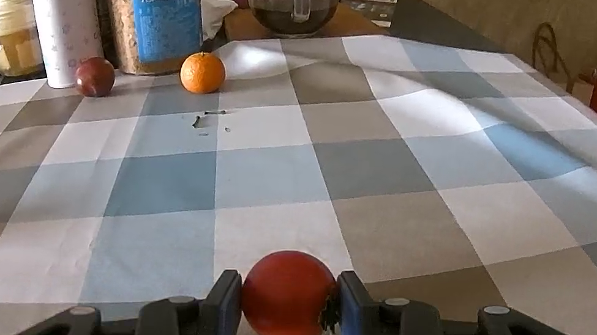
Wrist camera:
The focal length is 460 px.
Prompt: Would you say the red tomato at <289, 298> is closer to the viewer than the dark red fruit at <95, 77>, or farther from the viewer?
Response: Closer

Prompt: Quick one: the orange at <202, 73> narrower than 2 cm?
Response: No

Prompt: Going by the photo, to move the orange at <202, 73> to where the dark red fruit at <95, 77> is, would you go right or left?
Response: Left

Prompt: Toward the dark red fruit at <95, 77> in the image: is the red tomato at <289, 298> moved up or down?
Response: Up

Prompt: Judging by the photo, is the dark red fruit at <95, 77> more to the left or more to the right than the red tomato at <289, 298>?
Response: Left

Prompt: Would a robot that picked up the orange at <202, 73> and carried it to the red tomato at <289, 298> need to move it farther from the camera or closer to the camera?
Response: Closer

